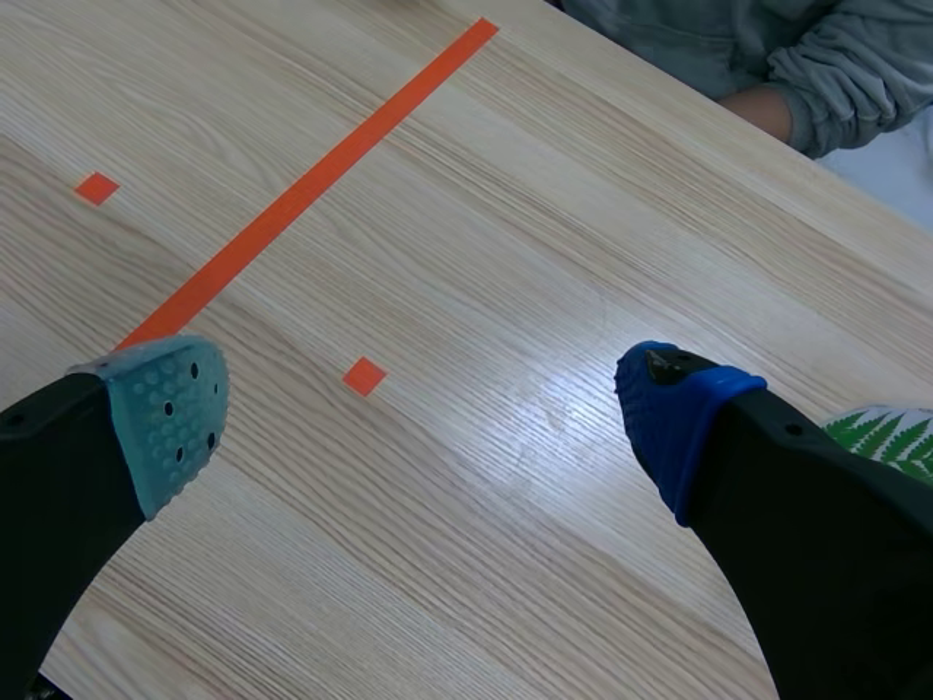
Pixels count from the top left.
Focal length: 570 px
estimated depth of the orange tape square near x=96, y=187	37.1cm.
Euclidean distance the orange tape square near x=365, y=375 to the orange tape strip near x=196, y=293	11.8cm.
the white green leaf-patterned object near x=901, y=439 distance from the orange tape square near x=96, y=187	51.1cm.
